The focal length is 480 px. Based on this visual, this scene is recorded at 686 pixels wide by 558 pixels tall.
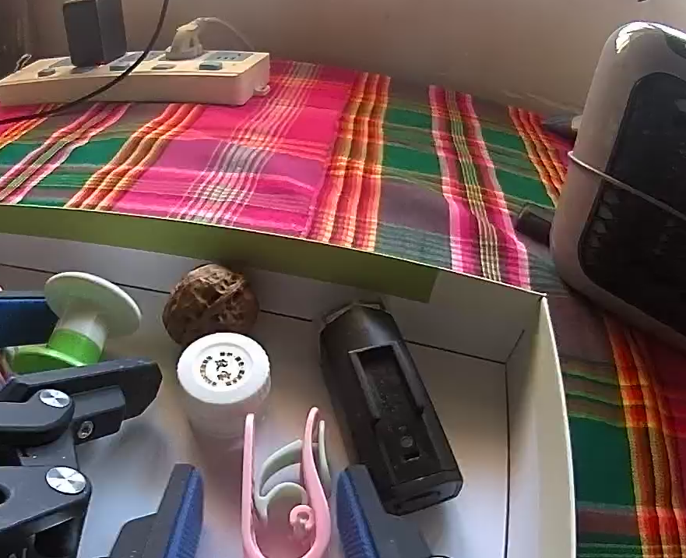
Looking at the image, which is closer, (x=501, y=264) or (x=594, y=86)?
(x=594, y=86)

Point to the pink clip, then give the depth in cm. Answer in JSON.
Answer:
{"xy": [284, 514], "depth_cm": 10.5}

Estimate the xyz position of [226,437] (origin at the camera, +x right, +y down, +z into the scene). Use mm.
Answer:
(-33, 46, 130)

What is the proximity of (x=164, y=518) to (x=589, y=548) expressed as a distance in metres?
0.127

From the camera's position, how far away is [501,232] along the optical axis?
23.4cm

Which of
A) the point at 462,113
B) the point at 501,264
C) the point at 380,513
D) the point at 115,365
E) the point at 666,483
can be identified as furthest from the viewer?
the point at 462,113

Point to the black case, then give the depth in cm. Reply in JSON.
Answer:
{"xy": [389, 409], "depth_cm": 12.4}

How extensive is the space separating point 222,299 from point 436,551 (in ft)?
0.316

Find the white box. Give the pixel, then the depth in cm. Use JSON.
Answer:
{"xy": [537, 429], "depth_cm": 12.6}

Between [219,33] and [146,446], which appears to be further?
[219,33]

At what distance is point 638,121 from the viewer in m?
0.153

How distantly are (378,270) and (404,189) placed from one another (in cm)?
11.2

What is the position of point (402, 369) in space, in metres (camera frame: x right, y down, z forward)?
(0.017, 0.025, 0.131)

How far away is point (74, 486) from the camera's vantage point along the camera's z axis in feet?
0.212

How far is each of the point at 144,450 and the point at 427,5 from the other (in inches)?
17.82

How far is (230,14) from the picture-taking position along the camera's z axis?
45.0 cm

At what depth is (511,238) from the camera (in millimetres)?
239

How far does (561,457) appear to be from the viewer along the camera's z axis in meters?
0.106

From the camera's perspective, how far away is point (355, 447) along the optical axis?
0.124 metres

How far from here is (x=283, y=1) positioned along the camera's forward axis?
435mm
